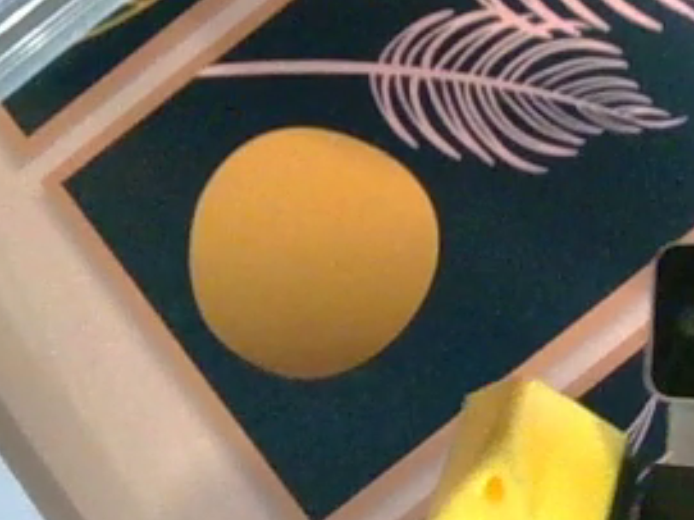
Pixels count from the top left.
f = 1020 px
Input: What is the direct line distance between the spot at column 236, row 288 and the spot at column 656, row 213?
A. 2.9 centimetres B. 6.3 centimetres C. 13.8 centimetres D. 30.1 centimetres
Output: D
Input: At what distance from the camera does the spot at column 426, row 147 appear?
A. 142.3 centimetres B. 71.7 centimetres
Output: B
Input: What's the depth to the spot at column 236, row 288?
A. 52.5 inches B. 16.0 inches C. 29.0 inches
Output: C
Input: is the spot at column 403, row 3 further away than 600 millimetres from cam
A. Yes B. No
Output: A
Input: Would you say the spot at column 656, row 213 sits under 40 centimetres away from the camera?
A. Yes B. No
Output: B
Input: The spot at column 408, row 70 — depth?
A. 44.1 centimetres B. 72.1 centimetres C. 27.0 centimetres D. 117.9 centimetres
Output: B
